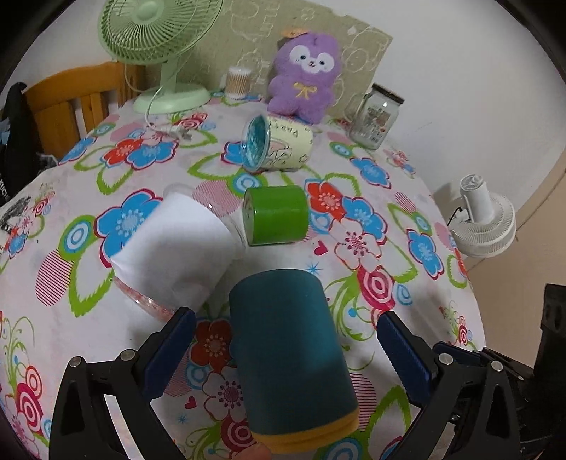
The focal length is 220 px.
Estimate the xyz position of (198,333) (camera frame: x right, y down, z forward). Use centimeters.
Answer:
(-6.3, 6.4, 14.2)

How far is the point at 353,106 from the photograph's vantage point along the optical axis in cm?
45.2

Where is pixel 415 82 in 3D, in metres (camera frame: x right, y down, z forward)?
(0.341, -0.428, 0.365)

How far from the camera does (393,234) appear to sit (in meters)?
0.267

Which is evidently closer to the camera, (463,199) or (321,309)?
(321,309)

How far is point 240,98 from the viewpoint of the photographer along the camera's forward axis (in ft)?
1.328

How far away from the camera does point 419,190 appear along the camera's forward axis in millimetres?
380

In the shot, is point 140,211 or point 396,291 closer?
point 140,211

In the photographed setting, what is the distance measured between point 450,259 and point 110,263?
0.448 metres

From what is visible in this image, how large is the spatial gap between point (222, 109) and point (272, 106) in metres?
0.102

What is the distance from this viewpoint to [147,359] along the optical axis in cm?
6.4

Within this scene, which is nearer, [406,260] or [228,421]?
[228,421]

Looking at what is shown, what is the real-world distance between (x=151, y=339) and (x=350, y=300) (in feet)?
0.547

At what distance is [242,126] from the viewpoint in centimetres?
32.4

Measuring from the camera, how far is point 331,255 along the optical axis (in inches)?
8.50

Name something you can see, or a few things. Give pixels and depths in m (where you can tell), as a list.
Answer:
- teal cup (288, 347): 0.103 m
- flower-print worktop (371, 248): 0.239 m
- purple plush toy (304, 78): 0.327 m
- green desk fan (159, 39)
- glass jar (377, 117)
- printed cup (279, 145): 0.223 m

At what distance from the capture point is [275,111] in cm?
38.4

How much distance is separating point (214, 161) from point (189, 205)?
16.2cm
